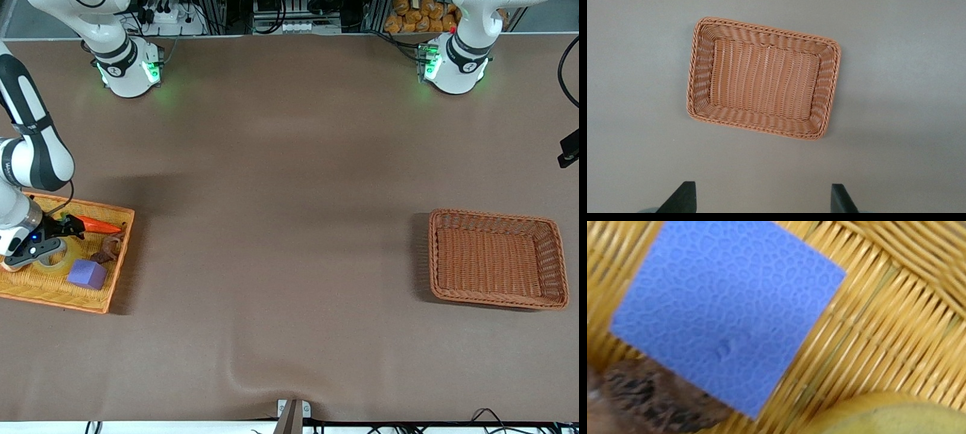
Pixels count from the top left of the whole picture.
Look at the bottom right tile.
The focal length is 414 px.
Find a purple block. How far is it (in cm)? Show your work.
Pixel: (726, 292)
Edges: (675, 372), (771, 221)
Size in pixels = sqrt((771 - 675)^2 + (372 - 221)^2) = 179 px
Real size: about 5.9 cm
Depth = focal length * real size / size in pixels = 414 * 5.9 / 179 = 13.6 cm
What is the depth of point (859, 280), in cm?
19.8
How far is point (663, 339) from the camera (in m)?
0.137
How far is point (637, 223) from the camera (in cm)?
18.5
